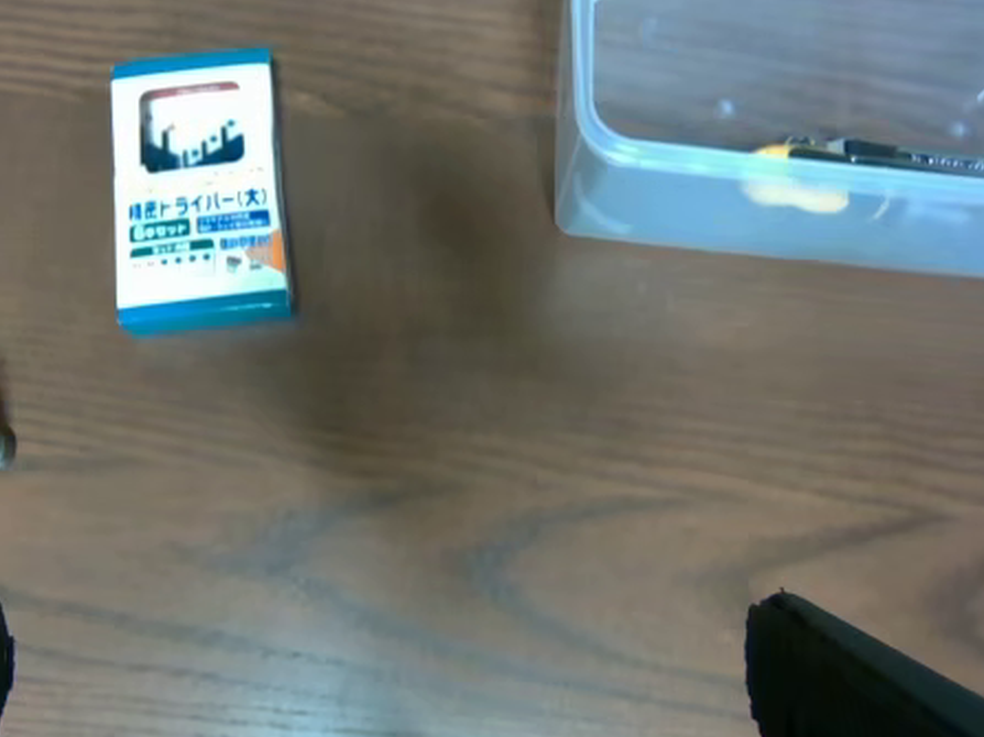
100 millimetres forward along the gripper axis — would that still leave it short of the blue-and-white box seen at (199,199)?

Yes

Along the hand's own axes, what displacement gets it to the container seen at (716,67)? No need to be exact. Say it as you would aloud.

Right one hundred sixty-four millimetres, up fifty-three millimetres, forward three hundred thirty-one millimetres

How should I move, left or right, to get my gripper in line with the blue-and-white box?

Left

